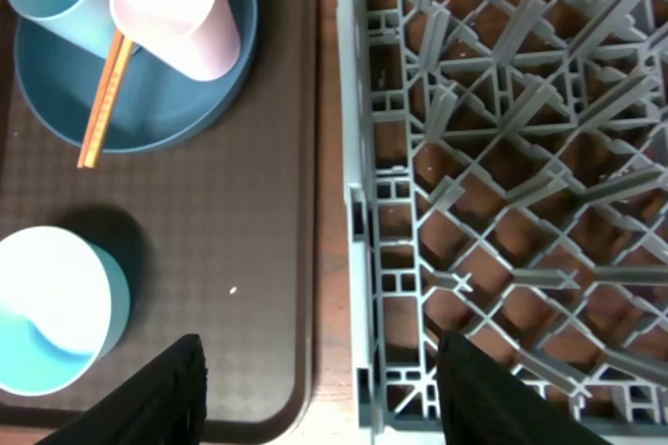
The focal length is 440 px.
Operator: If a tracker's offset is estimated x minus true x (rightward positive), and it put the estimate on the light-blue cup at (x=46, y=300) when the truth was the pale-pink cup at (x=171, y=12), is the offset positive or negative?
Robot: negative
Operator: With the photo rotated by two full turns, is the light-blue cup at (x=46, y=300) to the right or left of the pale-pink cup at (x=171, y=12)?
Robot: left
